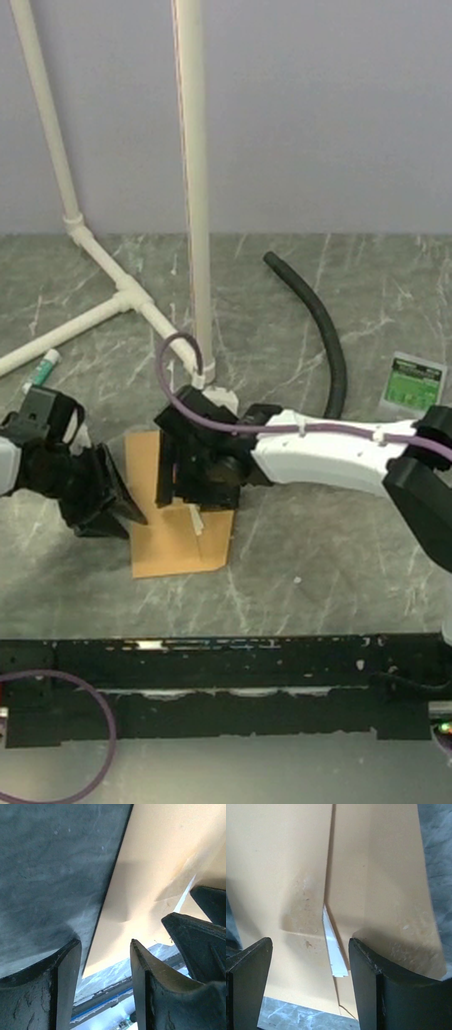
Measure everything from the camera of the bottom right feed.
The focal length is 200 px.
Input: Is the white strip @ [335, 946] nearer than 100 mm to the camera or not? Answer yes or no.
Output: no
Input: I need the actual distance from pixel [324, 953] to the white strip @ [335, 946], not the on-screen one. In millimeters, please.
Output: about 13 mm
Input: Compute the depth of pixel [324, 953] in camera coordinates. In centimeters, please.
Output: about 16 cm
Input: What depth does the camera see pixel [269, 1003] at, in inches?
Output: about 9 in
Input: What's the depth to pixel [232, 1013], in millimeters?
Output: about 78 mm
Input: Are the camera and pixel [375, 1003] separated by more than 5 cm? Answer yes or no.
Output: yes
